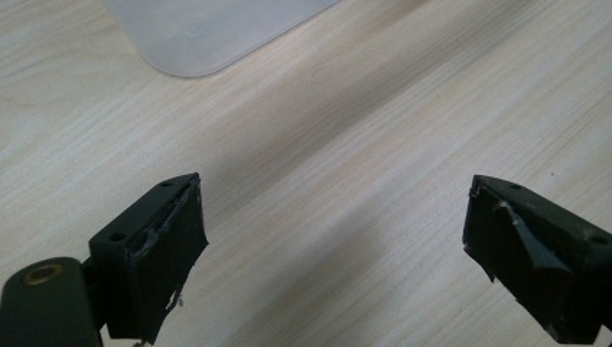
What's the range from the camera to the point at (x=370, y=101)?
157 mm

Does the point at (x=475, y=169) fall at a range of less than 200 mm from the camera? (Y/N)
Y

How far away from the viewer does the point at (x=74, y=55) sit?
151 mm

